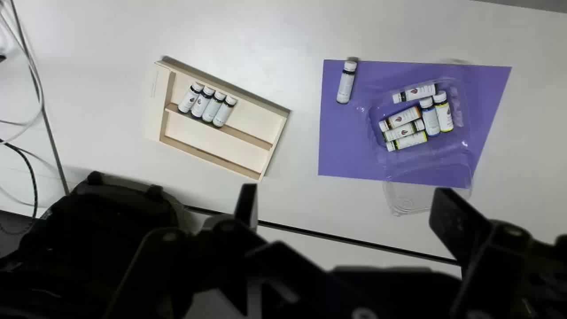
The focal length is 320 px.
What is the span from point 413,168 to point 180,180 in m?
0.56

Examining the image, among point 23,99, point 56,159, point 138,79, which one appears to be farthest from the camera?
point 56,159

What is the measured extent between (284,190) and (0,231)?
0.91 meters

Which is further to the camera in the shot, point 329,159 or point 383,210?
point 383,210

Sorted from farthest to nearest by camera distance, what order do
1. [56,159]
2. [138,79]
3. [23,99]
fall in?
[56,159], [23,99], [138,79]

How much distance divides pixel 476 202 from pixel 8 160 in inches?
46.73

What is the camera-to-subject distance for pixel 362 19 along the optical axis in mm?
570

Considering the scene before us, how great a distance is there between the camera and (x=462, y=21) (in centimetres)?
54.8

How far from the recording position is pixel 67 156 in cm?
84.3

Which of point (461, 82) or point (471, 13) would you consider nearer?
point (471, 13)

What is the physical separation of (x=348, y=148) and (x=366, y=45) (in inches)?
8.44

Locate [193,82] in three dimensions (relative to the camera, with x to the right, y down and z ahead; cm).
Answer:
(-18.8, -16.0, 66.2)

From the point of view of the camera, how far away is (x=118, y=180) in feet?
2.82

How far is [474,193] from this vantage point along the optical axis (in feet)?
2.33

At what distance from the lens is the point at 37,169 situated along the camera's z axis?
88.4 cm

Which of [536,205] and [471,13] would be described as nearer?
[471,13]

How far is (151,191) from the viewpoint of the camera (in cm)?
84.0

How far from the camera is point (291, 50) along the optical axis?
2.021 ft

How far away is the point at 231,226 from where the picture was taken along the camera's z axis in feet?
0.37

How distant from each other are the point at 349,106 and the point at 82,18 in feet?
1.83

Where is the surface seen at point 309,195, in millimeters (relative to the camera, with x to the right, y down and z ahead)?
(57, 83, 784)

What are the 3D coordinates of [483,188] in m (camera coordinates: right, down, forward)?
(0.426, 0.058, 0.702)

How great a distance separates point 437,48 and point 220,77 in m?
0.41
